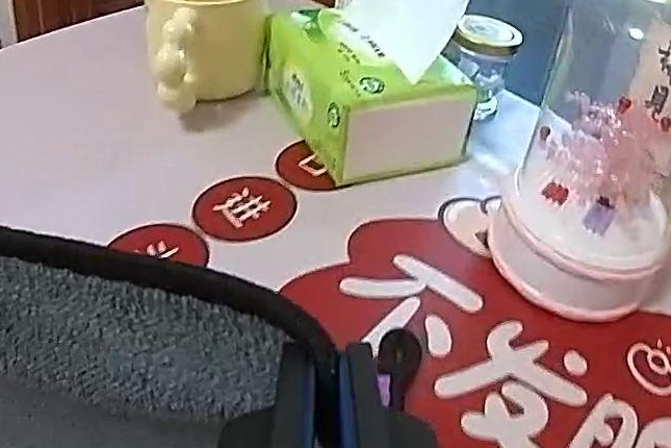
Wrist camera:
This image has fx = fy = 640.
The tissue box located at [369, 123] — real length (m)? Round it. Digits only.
0.15
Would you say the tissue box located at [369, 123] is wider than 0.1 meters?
No.
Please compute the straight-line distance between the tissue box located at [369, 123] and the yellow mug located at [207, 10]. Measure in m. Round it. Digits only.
0.14
